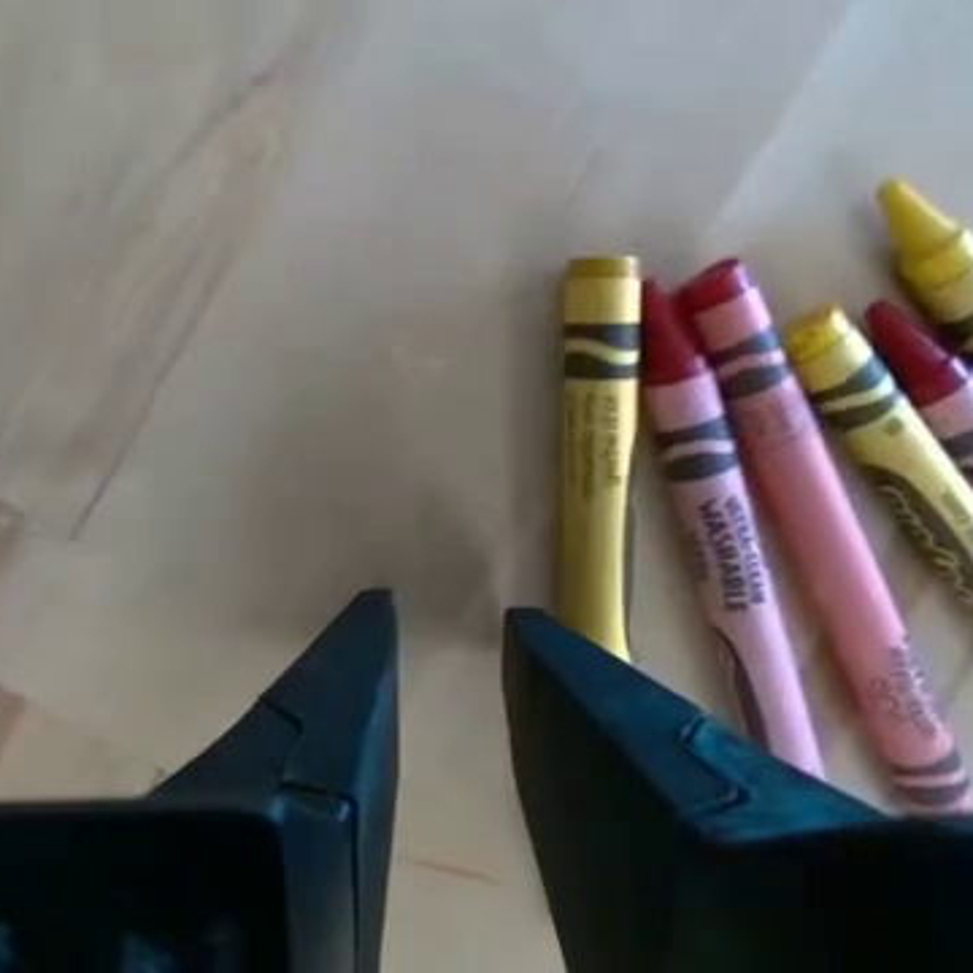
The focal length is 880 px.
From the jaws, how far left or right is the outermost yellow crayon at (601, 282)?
right: 1.4 cm
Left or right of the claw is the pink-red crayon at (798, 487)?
right
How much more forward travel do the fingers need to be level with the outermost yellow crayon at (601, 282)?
0.8 cm
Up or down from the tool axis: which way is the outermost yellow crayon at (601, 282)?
up
